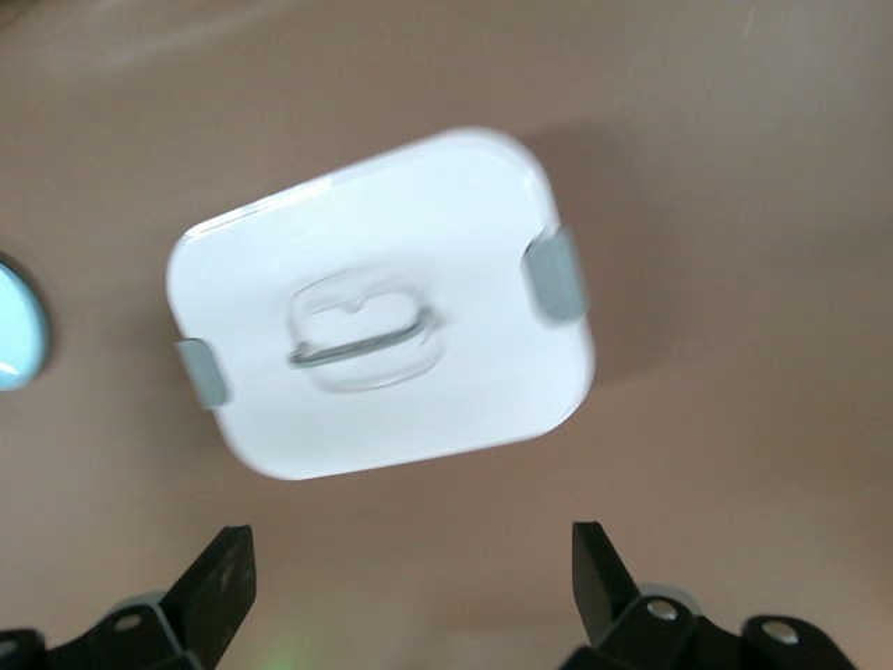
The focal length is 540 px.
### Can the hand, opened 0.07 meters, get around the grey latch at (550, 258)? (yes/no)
yes

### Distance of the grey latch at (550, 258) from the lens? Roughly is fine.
0.39 meters

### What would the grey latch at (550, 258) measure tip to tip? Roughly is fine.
0.06 meters

